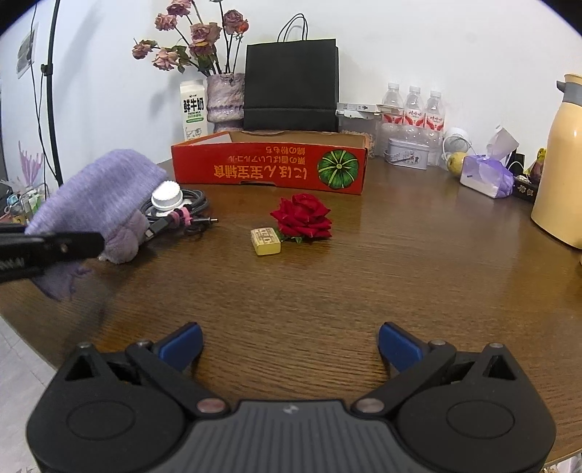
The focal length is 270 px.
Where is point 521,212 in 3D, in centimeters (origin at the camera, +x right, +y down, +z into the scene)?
(46.3, -10.1, 39.2)

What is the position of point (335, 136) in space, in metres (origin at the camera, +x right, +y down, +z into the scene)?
(0.097, -0.277, 0.545)

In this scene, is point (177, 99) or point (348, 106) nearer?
point (348, 106)

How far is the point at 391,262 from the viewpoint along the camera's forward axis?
23.1 cm

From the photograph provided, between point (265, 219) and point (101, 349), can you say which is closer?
point (101, 349)

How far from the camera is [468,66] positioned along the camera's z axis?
502 millimetres

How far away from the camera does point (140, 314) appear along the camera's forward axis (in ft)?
0.56

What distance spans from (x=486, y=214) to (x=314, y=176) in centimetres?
29.6

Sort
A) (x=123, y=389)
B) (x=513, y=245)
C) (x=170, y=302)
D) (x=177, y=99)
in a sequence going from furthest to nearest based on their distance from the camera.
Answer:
(x=177, y=99) → (x=513, y=245) → (x=170, y=302) → (x=123, y=389)

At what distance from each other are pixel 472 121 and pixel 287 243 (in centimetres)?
75.5

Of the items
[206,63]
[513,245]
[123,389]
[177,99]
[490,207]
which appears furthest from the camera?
[177,99]

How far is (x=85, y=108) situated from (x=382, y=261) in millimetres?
1466

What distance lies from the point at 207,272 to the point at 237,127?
0.64 m

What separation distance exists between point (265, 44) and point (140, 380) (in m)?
0.79

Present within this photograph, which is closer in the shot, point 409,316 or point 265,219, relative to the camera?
point 409,316

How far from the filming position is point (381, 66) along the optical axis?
1.955 ft

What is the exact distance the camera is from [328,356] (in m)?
0.15

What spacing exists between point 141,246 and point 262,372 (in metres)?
0.20

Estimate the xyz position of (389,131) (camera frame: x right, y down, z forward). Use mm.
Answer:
(268, -362, 649)

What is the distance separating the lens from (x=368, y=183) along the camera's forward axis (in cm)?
44.7

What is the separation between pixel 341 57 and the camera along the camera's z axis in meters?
0.61

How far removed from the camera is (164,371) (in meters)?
0.07

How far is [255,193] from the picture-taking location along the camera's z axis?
1.272 ft
